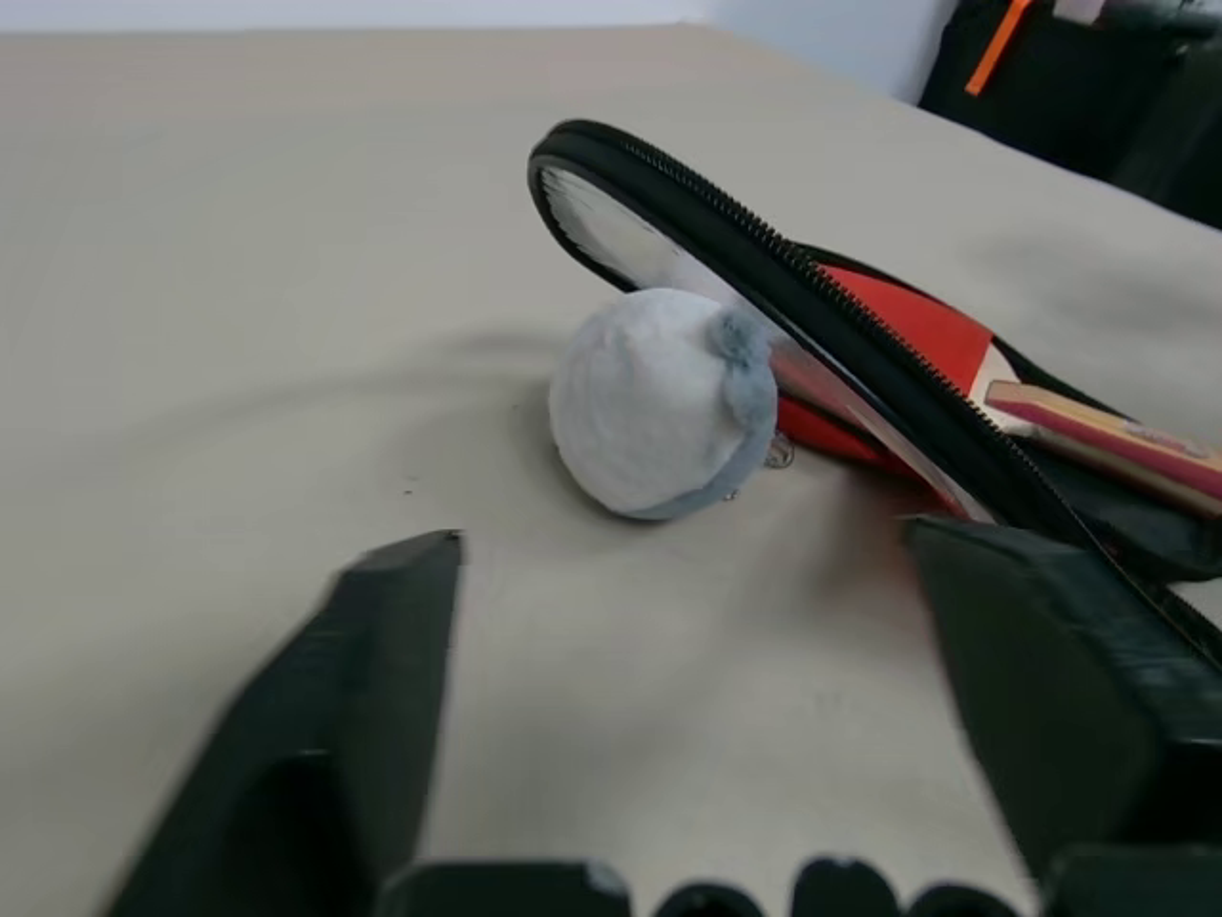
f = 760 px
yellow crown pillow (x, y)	can't see any yellow crown pillow
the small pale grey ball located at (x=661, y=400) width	6.5cm
